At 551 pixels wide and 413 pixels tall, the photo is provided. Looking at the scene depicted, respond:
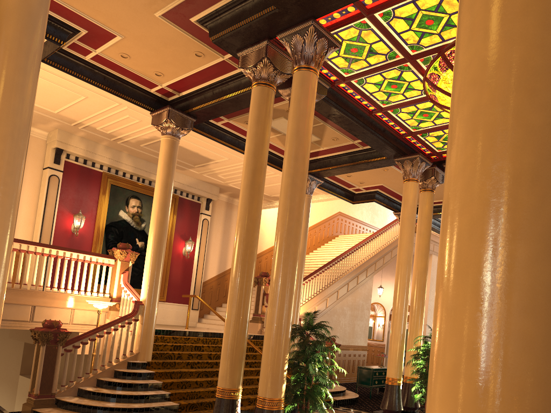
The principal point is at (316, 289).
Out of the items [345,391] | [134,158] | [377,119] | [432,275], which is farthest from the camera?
[432,275]

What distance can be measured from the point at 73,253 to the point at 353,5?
22.0ft

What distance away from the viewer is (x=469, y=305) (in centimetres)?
101

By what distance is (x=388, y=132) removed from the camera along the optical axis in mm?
9934

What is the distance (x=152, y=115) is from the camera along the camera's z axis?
9433 mm

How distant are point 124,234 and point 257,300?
4.50 meters

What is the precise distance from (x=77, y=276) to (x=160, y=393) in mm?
3099

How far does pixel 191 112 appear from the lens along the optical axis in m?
9.31

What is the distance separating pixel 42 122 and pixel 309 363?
391 inches

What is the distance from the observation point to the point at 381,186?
13960 mm

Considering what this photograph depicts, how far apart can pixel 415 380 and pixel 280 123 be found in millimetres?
6267

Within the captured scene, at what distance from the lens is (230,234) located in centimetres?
1719

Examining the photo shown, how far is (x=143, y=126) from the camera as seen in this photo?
11.3 meters

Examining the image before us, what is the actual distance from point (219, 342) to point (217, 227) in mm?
6492

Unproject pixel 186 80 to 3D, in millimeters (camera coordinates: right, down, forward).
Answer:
(-2386, -3881, 8664)

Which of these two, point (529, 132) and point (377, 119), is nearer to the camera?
point (529, 132)

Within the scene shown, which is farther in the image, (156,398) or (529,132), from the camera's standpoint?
(156,398)

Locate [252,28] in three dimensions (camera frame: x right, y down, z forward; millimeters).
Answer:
(-875, -3612, 6456)

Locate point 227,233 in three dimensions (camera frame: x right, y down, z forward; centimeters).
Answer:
(-312, -206, 1711)

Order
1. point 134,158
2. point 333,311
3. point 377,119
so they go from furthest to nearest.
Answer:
point 333,311 > point 134,158 > point 377,119

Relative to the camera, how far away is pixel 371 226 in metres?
24.5

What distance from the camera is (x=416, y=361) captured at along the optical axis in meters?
10.4

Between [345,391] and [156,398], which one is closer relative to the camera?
[156,398]
